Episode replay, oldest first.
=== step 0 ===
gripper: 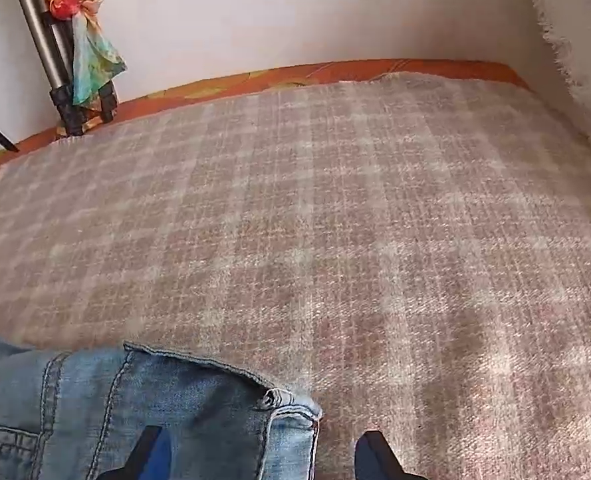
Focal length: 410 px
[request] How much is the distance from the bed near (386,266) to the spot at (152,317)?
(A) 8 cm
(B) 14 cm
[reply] B
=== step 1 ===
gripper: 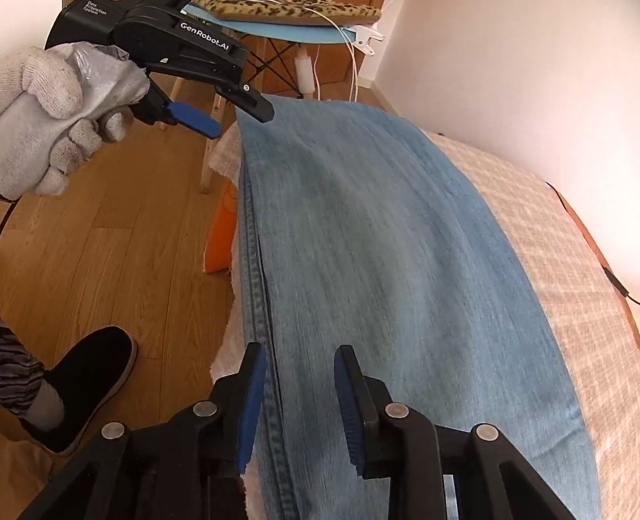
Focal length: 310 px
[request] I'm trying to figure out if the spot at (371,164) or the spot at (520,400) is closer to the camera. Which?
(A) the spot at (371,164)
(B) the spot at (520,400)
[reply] B
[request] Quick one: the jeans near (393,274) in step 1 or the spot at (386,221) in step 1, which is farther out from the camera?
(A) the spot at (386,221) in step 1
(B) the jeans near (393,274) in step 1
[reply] A
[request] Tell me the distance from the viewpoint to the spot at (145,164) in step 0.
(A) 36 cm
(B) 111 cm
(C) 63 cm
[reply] A
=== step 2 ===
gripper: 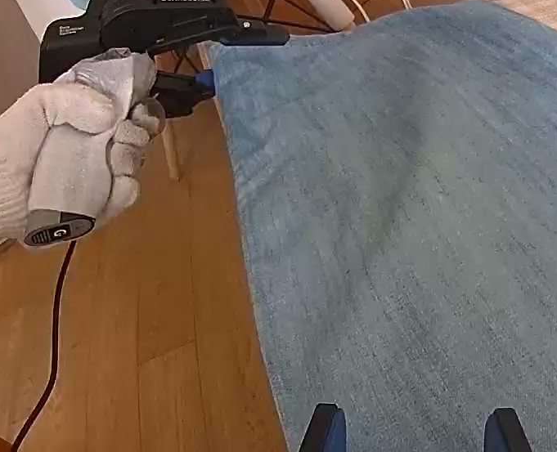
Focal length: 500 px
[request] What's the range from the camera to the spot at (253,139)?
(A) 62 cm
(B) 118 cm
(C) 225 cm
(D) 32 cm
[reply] D
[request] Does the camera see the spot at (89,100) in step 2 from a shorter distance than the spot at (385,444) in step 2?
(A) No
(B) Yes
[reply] A
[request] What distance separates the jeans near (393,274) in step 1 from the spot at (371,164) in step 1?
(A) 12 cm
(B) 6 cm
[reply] A
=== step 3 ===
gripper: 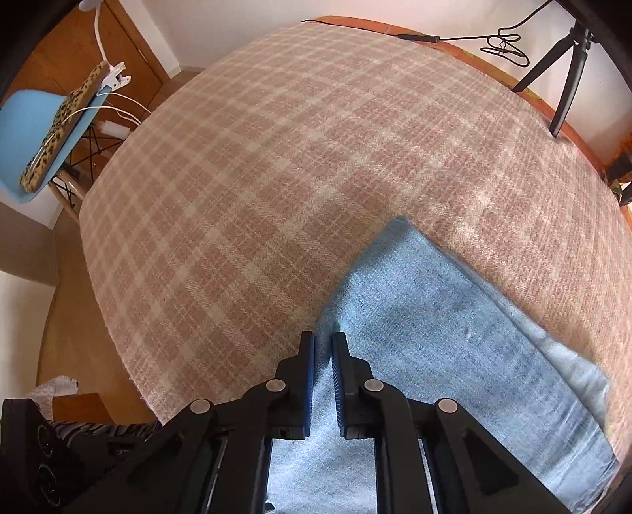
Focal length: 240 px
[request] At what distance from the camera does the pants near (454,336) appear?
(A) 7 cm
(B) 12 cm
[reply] B
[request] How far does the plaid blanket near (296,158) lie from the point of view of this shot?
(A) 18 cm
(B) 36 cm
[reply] A
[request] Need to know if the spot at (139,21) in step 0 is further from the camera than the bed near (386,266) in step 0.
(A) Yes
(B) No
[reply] A
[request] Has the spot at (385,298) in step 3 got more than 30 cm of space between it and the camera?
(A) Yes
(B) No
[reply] B
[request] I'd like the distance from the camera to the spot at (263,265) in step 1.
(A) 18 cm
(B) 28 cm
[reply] A
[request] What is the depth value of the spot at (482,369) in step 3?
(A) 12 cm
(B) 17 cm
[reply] A
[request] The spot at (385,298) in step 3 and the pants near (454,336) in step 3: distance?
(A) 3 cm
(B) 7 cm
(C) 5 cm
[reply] C
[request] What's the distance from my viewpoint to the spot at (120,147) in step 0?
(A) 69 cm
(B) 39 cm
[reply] B
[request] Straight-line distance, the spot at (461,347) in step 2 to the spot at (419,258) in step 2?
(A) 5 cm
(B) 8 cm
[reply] A
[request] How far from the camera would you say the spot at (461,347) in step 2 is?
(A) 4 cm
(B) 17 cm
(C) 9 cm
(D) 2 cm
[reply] B
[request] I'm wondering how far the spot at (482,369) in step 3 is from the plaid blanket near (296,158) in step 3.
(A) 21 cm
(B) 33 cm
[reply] A
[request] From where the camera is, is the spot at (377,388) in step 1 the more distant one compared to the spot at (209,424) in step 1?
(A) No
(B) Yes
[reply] B
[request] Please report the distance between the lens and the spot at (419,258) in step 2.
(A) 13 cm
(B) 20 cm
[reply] B
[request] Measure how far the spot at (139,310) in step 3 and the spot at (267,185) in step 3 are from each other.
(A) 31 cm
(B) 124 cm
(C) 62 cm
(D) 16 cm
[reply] D
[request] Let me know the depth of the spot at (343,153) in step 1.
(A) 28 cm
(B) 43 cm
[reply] A
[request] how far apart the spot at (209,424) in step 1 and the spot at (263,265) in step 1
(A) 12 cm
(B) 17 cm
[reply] A
